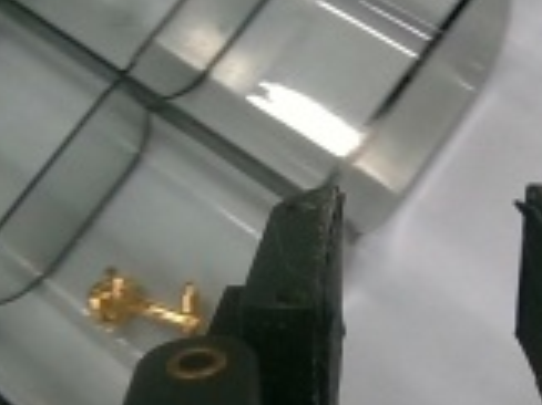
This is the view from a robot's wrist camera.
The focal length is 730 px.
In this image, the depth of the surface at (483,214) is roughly 160 millimeters.
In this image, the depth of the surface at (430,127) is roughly 168 millimeters.
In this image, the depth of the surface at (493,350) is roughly 150 millimeters.
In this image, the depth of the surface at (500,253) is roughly 156 millimeters.
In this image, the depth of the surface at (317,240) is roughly 86 millimeters.
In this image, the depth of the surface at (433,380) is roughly 152 millimeters.
